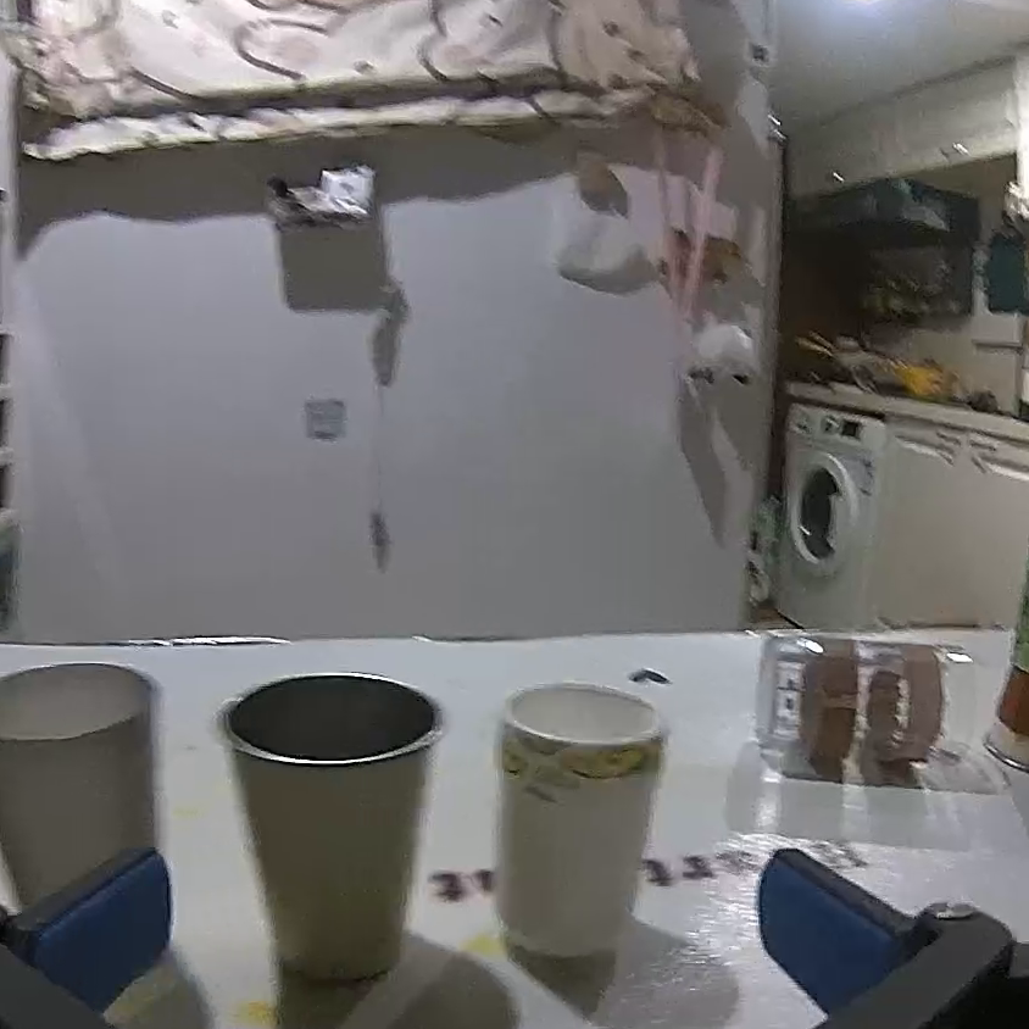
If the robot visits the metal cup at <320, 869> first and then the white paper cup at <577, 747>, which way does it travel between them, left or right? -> right
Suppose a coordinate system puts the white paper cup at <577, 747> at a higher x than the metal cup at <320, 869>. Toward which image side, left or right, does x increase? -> right
